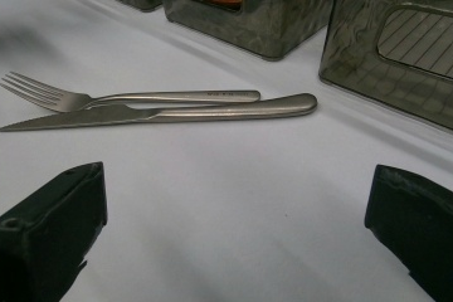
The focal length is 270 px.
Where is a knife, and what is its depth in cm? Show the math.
Position in the image: (295, 105)
Endpoints: (22, 121), (316, 104)
Span in pixels = sqrt((316 - 22)^2 + (121 - 104)^2) = 294 px
True span ≈ 21.3 cm
Depth = focal length * true span / span in pixels = 270 * 21.3 / 294 = 19.6 cm
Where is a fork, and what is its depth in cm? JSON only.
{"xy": [58, 100], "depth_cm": 21.8}
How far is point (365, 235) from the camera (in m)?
0.124
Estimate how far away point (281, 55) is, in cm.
22.2
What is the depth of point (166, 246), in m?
0.132
